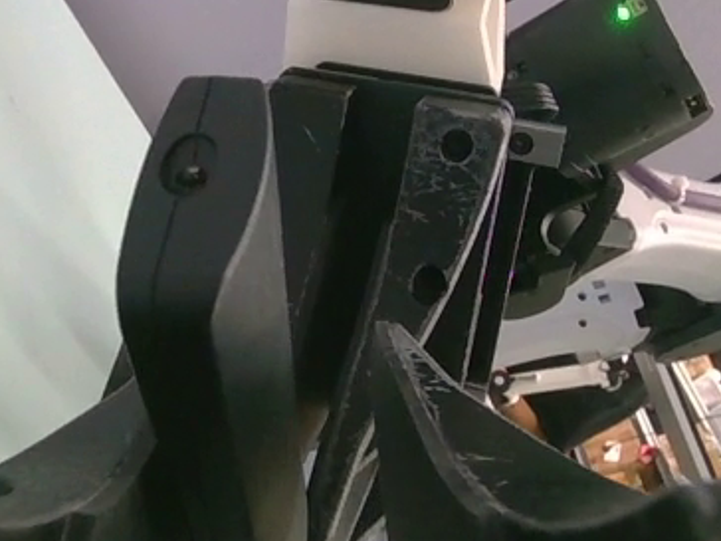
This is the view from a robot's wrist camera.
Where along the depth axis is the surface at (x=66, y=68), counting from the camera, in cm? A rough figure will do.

60 centimeters.

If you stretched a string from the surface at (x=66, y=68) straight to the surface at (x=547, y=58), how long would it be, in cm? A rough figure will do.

46 centimeters.

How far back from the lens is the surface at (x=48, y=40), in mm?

585 millimeters.

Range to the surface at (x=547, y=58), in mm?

256 millimeters.

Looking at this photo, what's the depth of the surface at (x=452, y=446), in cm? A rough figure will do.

9 centimeters.

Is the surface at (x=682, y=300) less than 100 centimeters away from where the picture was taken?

Yes.

